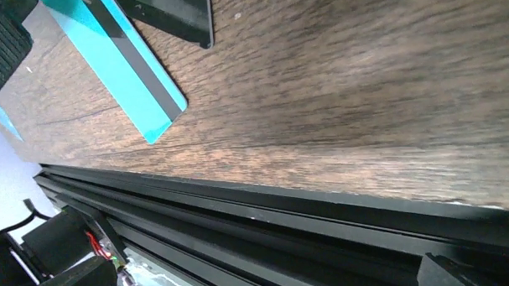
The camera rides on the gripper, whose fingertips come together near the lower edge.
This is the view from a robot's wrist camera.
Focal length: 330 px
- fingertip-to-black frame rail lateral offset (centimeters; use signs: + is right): 2.1
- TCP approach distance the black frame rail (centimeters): 3.0
